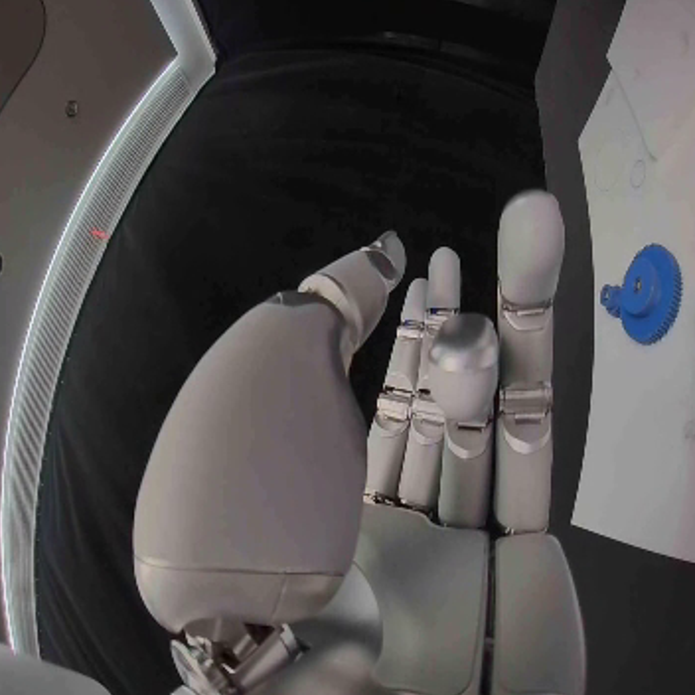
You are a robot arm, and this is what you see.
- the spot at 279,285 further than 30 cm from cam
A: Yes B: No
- A
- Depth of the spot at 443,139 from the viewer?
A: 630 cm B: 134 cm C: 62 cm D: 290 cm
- C
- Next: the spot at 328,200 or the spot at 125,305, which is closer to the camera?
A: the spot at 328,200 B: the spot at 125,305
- A
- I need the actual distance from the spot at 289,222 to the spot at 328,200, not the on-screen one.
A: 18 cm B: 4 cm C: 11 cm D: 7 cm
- C
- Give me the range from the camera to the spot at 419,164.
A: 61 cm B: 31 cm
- A
